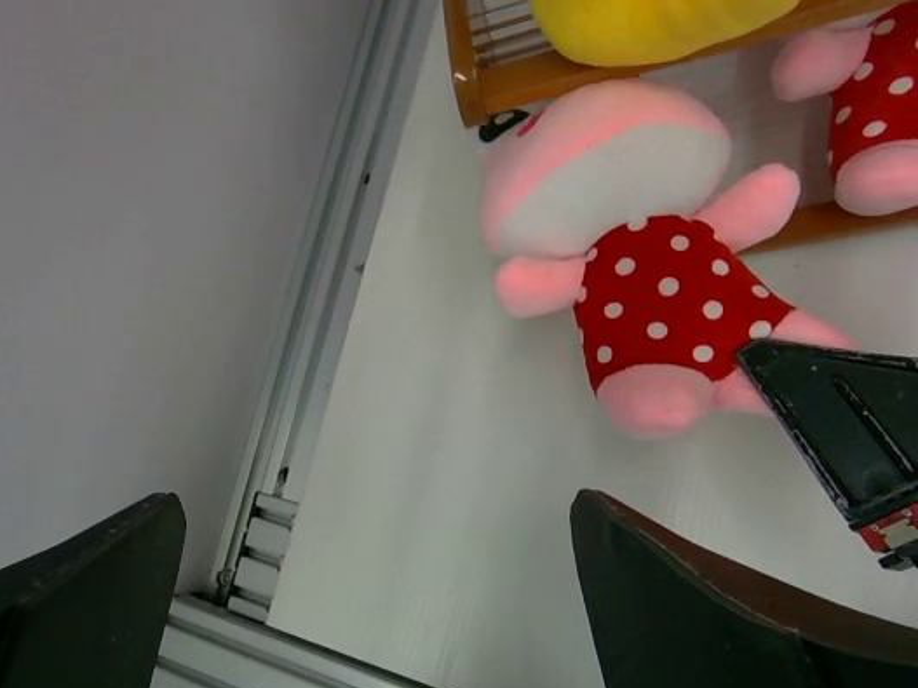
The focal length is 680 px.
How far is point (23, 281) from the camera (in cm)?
33.6
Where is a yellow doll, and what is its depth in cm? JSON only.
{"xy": [601, 33], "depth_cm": 25.3}
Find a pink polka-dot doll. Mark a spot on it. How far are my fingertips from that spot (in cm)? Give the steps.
Where the fingertips would meet: pixel (373, 507), depth ≈ 14.9 cm
Pink polka-dot doll: pixel (601, 216), depth ≈ 29.9 cm
Ahead = object depth - fingertip depth = 29.9 - 14.9 = 15.0 cm
Right of the fingertips ≈ 10.1 cm
Down from the fingertips ≈ -10.8 cm
Distance = sqrt(ahead^2 + right^2 + down^2) = sqrt(15.0^2 + 10.1^2 + (-10.8)^2) = 21.1 cm
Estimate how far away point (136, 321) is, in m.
0.41
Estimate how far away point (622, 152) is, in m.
0.28
